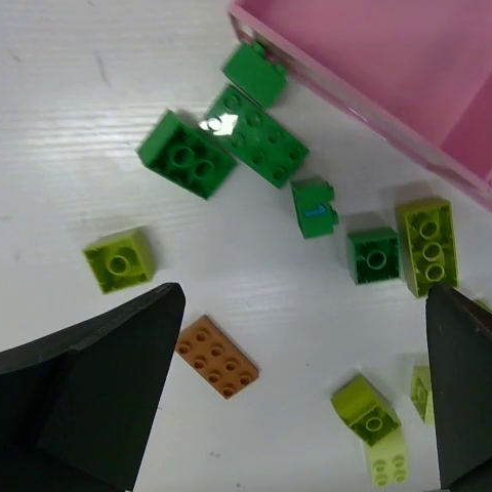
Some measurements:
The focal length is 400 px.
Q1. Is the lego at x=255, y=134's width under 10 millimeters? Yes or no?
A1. no

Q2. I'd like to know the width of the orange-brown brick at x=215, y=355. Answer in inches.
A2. 1.3 inches

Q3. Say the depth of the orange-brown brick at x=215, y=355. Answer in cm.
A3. 29.0 centimeters

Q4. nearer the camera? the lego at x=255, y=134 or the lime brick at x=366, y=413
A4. the lego

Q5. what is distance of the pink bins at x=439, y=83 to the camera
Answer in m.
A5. 0.253 meters

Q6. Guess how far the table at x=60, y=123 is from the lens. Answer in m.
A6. 0.237 meters

